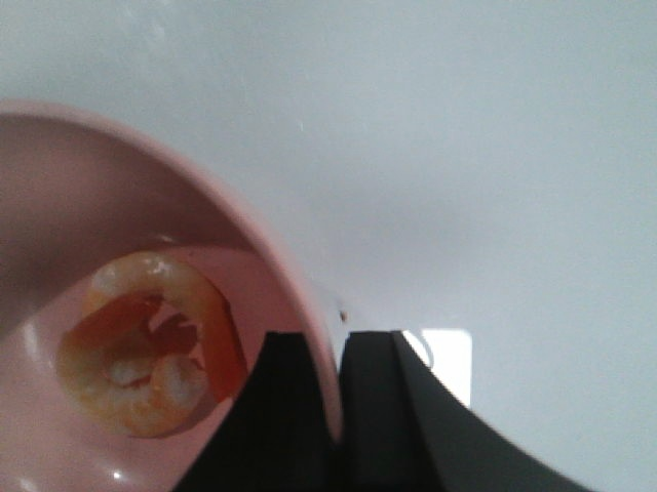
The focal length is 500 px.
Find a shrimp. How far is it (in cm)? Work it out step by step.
Position in the image: (133, 378)
Endpoints: (65, 388), (225, 298)
Size in the image = √((225 - 65)² + (388 - 298)²) = 184 px
Real size ≈ 5.6 cm
Depth = focal length · real size / size in the image = 500 · 5.6 / 184 = 15.2 cm
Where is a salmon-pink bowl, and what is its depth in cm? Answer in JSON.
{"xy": [94, 194], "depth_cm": 14.6}
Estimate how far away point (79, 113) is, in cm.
19.1
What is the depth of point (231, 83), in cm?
19.3
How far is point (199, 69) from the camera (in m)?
0.192
